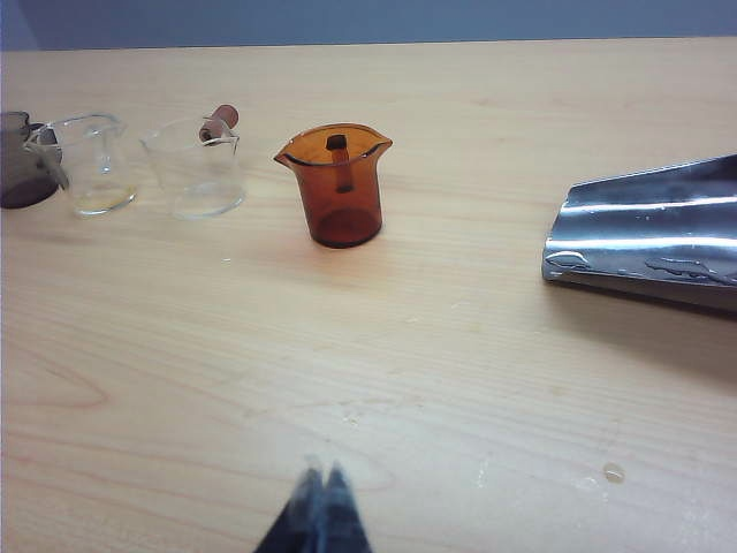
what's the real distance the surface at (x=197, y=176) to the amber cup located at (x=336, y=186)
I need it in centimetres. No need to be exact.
13 cm
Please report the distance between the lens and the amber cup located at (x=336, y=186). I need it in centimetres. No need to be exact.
31 cm
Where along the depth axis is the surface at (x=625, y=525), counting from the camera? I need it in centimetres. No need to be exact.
18 cm
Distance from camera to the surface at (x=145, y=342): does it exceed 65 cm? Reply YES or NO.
NO
